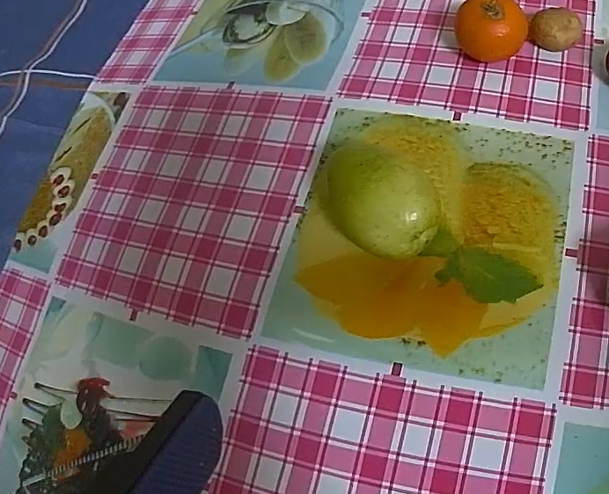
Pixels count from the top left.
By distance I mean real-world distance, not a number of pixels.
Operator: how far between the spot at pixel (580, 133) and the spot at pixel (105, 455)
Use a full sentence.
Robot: The actual distance between the spot at pixel (580, 133) and the spot at pixel (105, 455) is close to 26.0 centimeters.
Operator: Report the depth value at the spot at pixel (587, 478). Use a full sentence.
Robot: The camera's distance to the spot at pixel (587, 478) comes out to 16.1 centimeters.
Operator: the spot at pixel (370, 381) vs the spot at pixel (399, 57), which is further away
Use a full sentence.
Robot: Comparing how far the spot at pixel (370, 381) and the spot at pixel (399, 57) are from the camera, the farther is the spot at pixel (399, 57).
